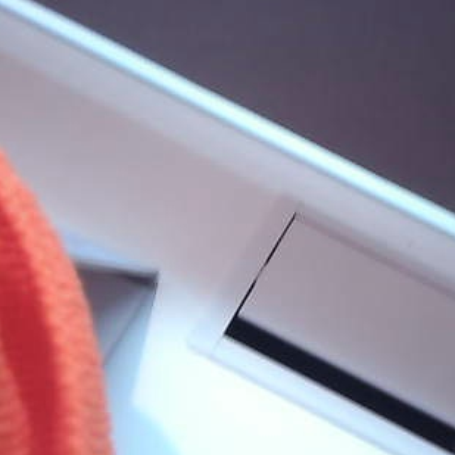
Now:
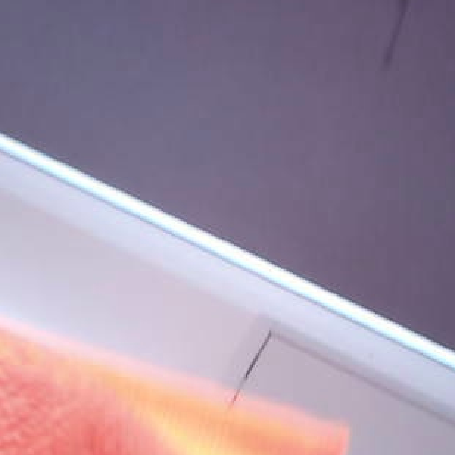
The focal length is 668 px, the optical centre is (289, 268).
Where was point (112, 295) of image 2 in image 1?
[113, 166]
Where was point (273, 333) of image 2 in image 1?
[297, 216]
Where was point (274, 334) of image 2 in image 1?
[299, 217]
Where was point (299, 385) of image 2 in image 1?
[329, 273]
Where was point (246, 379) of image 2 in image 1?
[268, 262]
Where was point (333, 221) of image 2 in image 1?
[375, 80]
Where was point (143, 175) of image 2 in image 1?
[148, 25]
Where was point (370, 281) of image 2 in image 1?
[414, 156]
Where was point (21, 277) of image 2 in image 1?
[6, 141]
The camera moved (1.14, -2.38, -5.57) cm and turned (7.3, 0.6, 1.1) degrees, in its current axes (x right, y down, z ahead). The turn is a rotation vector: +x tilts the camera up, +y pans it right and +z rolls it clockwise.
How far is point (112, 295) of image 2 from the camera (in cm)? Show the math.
Same point in image 1: (113, 166)
Lens distortion: small
Without the rotation = (113, 166) rotated by (-7.3, -0.6, -1.1) degrees = (106, 255)
Disparity in y = 255 - 295 = -40 px
Pixels from centre = 255 - 268 = -13 px
Depth = (focal length * move down - pixels from centre * move ahead) / disparity = (668 * (-2.38) - (-13) * (-5.57)) / (-40) = (-1589.84 - 72.41) / (-40) = -1662.25 / (-40) = 41.6 cm
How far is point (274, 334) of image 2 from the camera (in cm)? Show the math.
Same point in image 1: (299, 217)
Lens distortion: small
Without the rotation = (299, 217) rotated by (-7.3, -0.6, -1.1) degrees = (292, 302)
Disparity in y = 302 - 334 = -32 px
Pixels from centre = 302 - 268 = 34 px
Depth = (focal length * move down - pixels from centre * move ahead) / disparity = (668 * (-2.38) - 34 * (-5.57)) / (-32) = (-1589.84 - (-189.38)) / (-32) = -1400.46 / (-32) = 43.8 cm
